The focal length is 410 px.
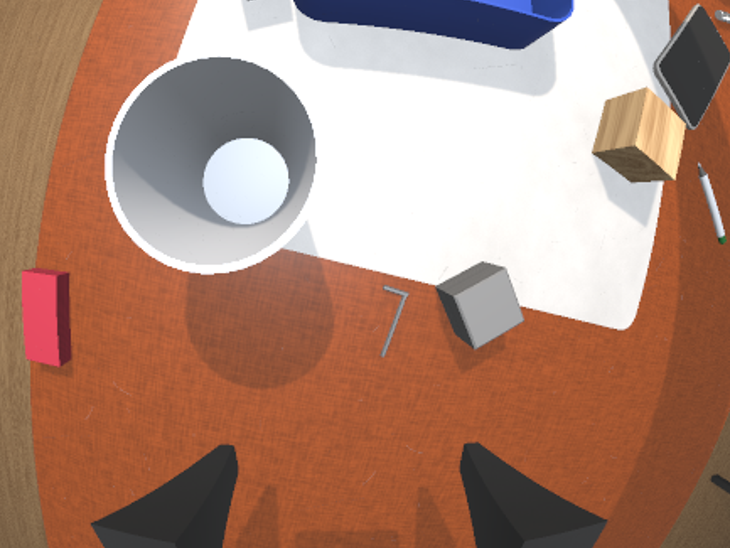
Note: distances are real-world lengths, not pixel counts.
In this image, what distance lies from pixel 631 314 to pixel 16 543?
2043mm

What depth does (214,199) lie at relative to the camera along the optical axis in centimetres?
22.6

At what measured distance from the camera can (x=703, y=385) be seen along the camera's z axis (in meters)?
0.33

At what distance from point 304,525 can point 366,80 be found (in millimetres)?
315

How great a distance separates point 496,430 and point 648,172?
0.714 feet

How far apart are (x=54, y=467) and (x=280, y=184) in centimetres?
28.3

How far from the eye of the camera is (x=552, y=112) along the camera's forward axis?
10.05 inches

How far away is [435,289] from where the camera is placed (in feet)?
0.85

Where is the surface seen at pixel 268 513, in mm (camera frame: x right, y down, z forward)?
(-68, 178, 266)

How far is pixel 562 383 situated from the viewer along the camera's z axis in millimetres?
287

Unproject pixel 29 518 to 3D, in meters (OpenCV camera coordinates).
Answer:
(-1.213, 0.932, 0.975)

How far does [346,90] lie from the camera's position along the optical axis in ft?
0.76

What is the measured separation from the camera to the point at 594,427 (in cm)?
30.1

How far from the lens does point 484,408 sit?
10.96 inches
